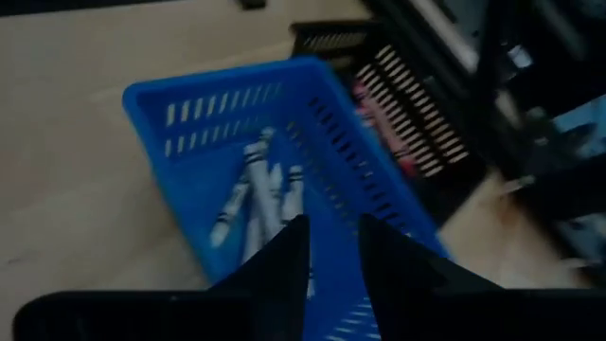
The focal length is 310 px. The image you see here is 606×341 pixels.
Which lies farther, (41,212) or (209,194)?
(209,194)

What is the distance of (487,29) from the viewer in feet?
1.023

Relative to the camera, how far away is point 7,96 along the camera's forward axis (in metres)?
0.147

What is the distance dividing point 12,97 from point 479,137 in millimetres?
406

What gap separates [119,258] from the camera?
14.2cm

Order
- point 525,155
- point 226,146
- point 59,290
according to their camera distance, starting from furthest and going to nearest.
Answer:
1. point 525,155
2. point 226,146
3. point 59,290

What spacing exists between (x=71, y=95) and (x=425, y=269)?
7.43 inches

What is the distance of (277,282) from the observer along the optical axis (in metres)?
0.060

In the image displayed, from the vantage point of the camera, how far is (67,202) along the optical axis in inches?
5.54

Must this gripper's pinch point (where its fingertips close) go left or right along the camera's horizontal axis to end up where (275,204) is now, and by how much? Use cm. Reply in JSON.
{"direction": "left", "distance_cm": 2.9}

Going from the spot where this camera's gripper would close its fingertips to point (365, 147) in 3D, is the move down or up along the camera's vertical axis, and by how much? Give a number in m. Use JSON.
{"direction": "up", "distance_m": 0.033}

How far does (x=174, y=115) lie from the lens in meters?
0.143

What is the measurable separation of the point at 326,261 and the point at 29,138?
0.548ft

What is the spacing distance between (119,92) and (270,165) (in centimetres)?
9.7

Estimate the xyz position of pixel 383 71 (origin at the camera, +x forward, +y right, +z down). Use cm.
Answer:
(27.0, 6.8, -8.8)

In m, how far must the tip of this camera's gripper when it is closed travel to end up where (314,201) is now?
0.096

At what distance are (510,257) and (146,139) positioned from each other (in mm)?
331

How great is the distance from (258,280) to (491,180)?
0.355 metres

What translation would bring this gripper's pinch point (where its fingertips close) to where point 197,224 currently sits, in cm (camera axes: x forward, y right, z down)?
(0.1, -5.0, 0.0)

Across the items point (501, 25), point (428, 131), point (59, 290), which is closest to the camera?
point (59, 290)

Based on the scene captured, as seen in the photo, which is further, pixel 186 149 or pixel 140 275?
pixel 186 149

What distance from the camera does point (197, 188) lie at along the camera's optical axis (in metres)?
0.170

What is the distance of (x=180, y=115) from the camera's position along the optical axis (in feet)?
0.478

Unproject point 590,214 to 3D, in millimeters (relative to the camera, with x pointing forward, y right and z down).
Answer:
(327, 305, 46)

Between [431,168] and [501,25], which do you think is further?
[501,25]

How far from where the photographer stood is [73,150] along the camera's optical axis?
0.151m

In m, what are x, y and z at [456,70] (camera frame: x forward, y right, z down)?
(0.374, 0.184, -0.123)
